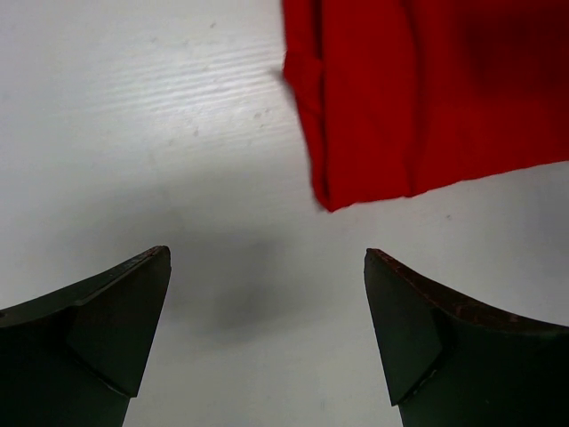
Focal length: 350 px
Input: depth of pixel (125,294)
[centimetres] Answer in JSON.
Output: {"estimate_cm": 11}
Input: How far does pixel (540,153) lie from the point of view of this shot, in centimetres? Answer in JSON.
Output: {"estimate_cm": 28}
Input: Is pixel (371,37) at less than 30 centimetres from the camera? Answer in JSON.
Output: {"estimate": true}
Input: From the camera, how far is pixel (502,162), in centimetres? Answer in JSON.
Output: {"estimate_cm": 27}
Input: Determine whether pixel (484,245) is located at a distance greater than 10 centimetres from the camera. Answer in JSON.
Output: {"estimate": true}
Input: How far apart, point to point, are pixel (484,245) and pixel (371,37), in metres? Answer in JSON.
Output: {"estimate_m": 0.19}
